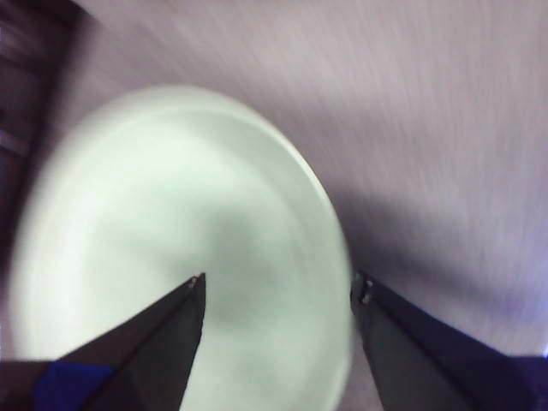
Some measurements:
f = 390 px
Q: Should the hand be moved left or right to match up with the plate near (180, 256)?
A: left
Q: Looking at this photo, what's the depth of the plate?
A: about 21.9 centimetres
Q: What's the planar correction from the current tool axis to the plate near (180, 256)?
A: left 5.6 centimetres and down 3.2 centimetres
